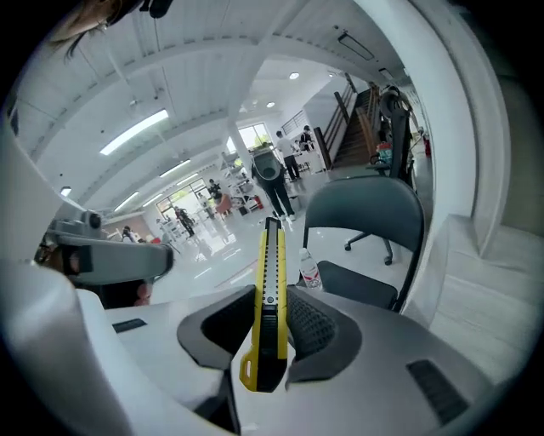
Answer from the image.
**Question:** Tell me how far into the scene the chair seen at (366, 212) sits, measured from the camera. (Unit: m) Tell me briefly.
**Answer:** 0.35 m or so.

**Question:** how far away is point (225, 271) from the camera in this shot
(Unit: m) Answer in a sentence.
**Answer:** It's roughly 1.81 m from the lens.

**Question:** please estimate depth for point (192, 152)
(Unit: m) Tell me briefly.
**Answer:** Depth: 3.39 m.

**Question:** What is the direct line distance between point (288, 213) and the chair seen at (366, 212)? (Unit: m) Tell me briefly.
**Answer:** Around 1.88 m, point to point.

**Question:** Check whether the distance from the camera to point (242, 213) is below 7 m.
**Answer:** Yes.

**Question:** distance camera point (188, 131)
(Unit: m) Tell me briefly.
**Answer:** 2.37 m or so.

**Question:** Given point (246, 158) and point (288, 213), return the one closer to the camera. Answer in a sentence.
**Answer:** Point (288, 213) sits closer.

